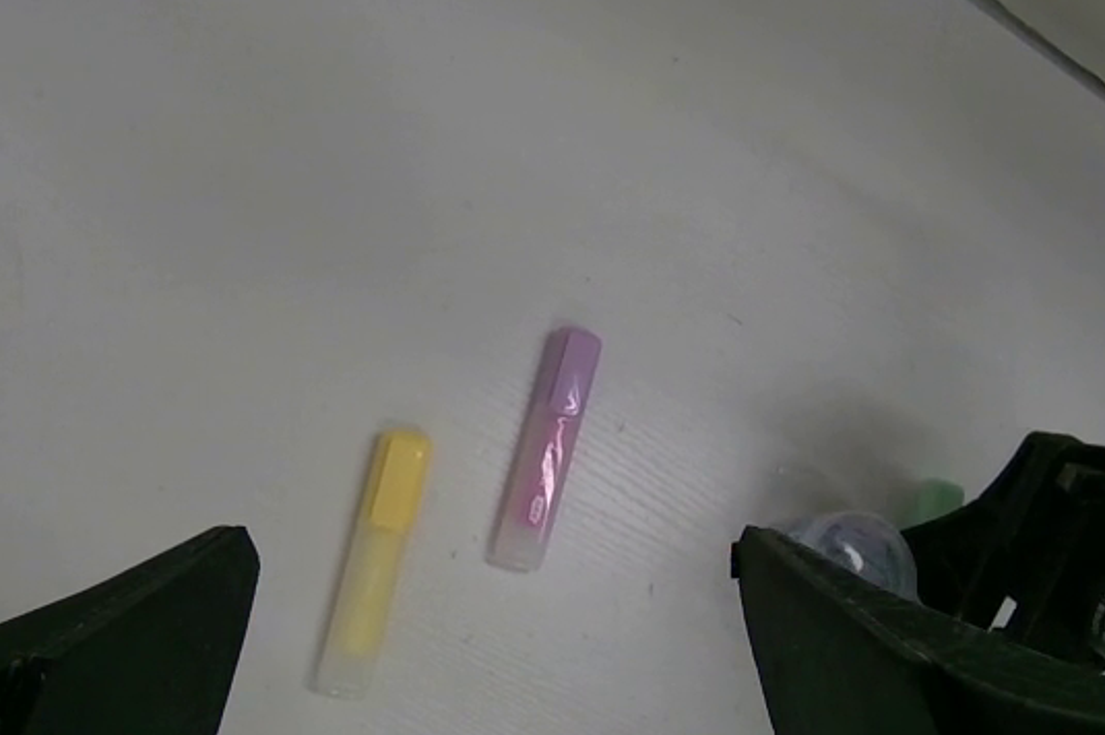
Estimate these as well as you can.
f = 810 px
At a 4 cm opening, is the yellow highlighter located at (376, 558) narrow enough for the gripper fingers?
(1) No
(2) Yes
2
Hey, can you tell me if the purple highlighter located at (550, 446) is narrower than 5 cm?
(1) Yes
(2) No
1
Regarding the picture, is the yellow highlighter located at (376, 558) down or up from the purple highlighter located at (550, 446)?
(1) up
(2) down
2
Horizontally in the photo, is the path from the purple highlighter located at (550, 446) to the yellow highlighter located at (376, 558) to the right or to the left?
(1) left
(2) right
1
